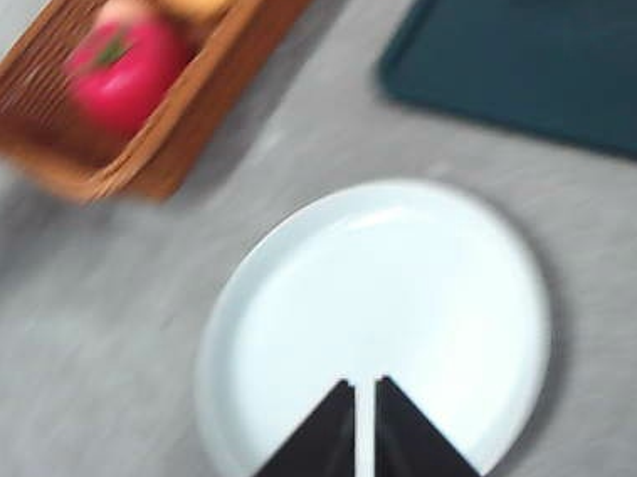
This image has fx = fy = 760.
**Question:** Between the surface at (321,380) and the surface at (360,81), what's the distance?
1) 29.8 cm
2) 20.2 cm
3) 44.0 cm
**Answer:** 2)

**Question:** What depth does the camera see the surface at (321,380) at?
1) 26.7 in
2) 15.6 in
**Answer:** 2)

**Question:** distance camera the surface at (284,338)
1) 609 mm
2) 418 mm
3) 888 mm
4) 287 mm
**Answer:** 2)

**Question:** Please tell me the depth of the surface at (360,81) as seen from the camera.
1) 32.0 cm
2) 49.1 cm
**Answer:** 2)

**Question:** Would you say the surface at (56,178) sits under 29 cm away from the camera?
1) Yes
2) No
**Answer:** 2)

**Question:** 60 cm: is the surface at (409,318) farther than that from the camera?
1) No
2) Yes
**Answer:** 1)

